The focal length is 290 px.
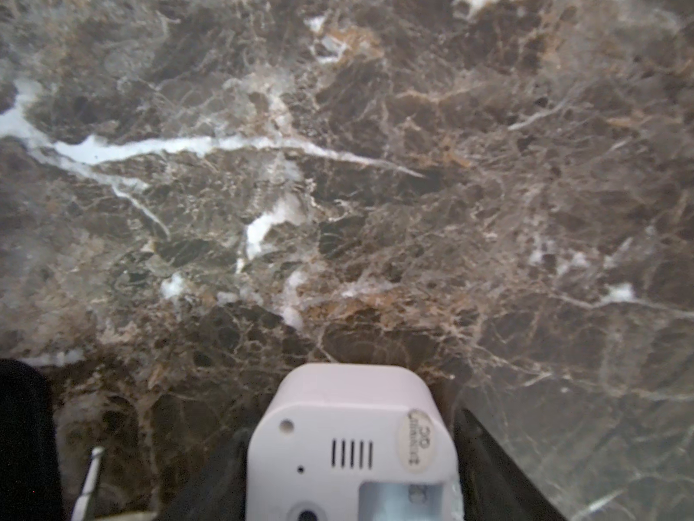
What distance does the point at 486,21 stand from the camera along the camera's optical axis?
0.103m

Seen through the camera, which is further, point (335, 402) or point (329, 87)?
point (329, 87)

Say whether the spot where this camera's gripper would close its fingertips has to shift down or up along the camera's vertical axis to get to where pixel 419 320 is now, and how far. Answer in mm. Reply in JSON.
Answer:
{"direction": "up", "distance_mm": 31}

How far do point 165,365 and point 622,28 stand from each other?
0.200 m

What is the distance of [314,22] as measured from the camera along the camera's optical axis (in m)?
0.105

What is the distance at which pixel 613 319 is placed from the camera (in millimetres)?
102

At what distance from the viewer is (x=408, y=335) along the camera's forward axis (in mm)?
105

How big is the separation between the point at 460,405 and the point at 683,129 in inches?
4.78

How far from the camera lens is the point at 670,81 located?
10.0 cm

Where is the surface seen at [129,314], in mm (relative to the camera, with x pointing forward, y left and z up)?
(109, 79, -18)

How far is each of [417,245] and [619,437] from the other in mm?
98

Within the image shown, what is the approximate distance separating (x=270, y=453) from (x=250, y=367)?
0.121 feet

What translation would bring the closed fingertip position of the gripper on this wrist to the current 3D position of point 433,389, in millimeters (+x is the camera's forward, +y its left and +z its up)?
(10, -28, 8)

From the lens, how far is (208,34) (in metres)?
0.107

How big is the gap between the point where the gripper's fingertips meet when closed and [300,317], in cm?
3.9

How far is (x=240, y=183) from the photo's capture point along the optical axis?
107mm

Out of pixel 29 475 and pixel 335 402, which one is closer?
pixel 335 402

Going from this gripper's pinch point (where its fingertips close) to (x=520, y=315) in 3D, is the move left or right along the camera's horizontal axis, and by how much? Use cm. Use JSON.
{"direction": "right", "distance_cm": 5.9}

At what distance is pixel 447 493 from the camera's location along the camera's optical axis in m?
0.076

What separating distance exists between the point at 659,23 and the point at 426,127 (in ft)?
0.293

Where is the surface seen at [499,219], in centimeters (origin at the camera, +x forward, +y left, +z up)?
(10.3, -5.5, 1.4)

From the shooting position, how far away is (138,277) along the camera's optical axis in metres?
0.109

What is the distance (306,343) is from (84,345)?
82 millimetres

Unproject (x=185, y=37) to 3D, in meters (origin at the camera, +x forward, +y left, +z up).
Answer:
(0.108, 0.058, 0.075)

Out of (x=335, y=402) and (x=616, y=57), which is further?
(x=616, y=57)
